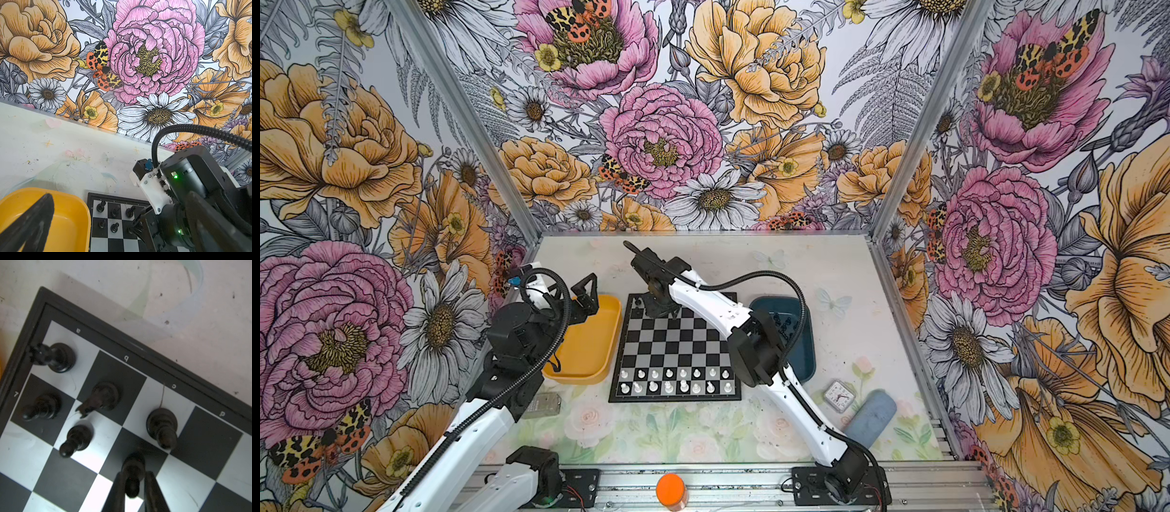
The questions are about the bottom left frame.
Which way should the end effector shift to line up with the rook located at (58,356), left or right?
The rook located at (58,356)? left.
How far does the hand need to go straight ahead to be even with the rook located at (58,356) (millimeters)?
34 mm forward.
